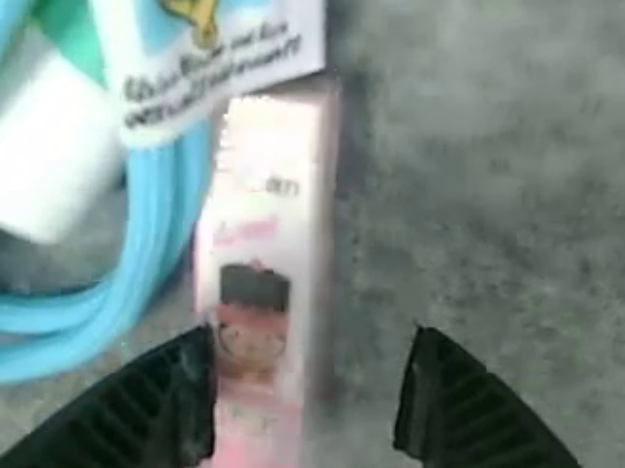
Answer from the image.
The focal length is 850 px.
Input: What's the depth of the surface at (415,223) in this frame?
A) 3.8 centimeters
B) 6.9 centimeters
C) 23.2 centimeters
D) 12.7 centimeters
Output: D
Input: What's the depth of the surface at (502,423) in this frame?
A) 19.0 centimeters
B) 3.5 centimeters
C) 6.2 centimeters
D) 10.8 centimeters
Output: D
Input: What's the depth of the surface at (548,73) in this frame?
A) 21.8 centimeters
B) 11.9 centimeters
C) 6.5 centimeters
D) 3.6 centimeters
Output: B
Input: What's the depth of the surface at (10,120) in this frame?
A) 15.8 centimeters
B) 10.5 centimeters
C) 23.8 centimeters
Output: B
Input: What's the depth of the surface at (570,65) in this frame?
A) 7.2 centimeters
B) 11.9 centimeters
Output: B
Input: What's the depth of the surface at (570,221) in this frame?
A) 12.8 centimeters
B) 38.8 centimeters
C) 7.3 centimeters
D) 22.3 centimeters
Output: A
Input: what is distance of the surface at (506,427) to the camera
A) 10.7 centimeters
B) 16.7 centimeters
Output: A
Input: Give an estimate of the distance between the surface at (570,221) and the surface at (548,73).
A) 3.8 centimeters
B) 2.3 centimeters
C) 6.4 centimeters
Output: B
